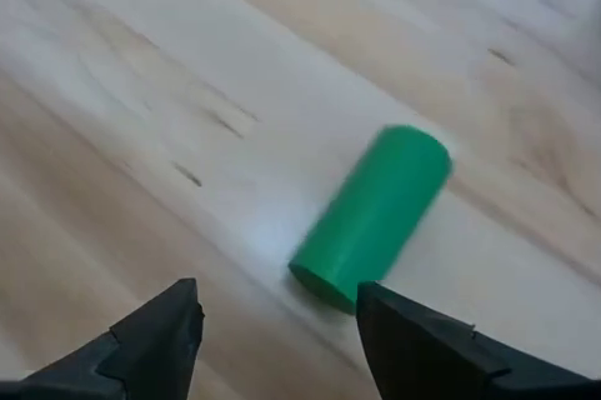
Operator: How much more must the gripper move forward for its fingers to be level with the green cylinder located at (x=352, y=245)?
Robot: 2.5 centimeters
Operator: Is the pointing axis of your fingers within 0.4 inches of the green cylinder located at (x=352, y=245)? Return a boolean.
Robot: false
